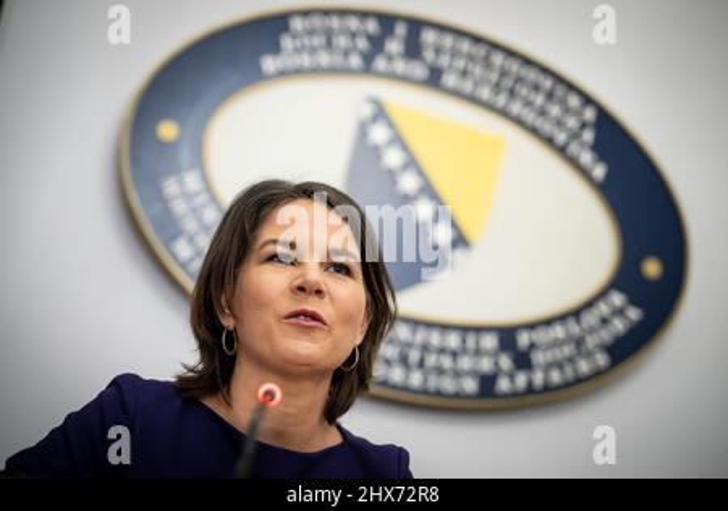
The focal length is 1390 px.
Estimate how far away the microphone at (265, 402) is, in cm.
104.4
